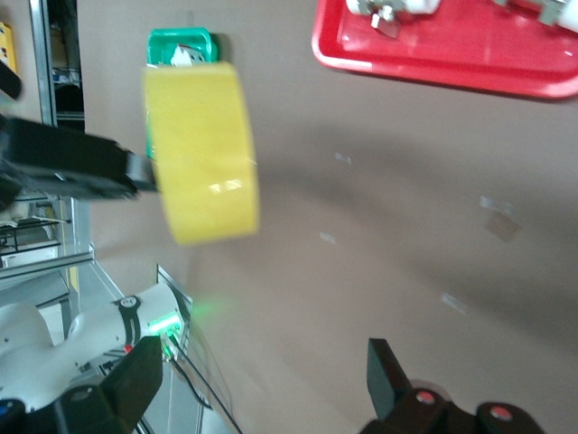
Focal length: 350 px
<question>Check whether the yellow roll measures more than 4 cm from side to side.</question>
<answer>Yes</answer>
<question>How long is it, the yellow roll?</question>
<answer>~13.1 cm</answer>
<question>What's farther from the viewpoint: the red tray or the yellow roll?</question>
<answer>The red tray</answer>
